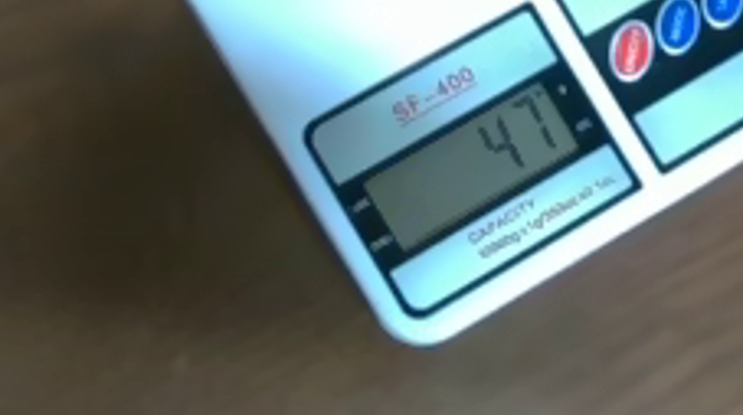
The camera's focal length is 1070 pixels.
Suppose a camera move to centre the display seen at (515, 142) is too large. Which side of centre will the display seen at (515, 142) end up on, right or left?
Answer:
left
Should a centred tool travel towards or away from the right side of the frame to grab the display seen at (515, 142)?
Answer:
towards
